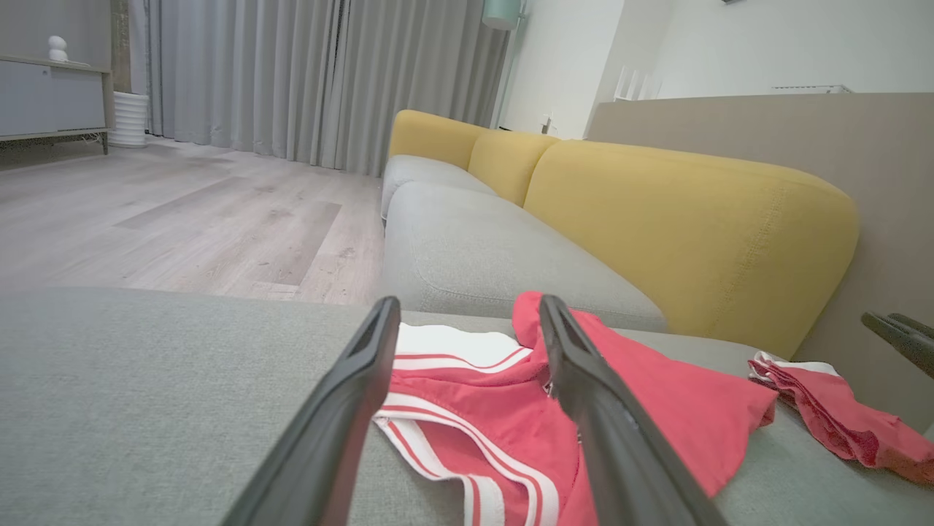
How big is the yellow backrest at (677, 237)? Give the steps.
Actual span ≈ 111.1 cm
Endpoints: (524, 203), (842, 275)
Span in the image = sqrt((842 - 524)^2 + (275 - 203)^2) = 326 px
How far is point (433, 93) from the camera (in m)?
3.288
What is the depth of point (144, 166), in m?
2.005
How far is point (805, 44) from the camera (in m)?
1.100
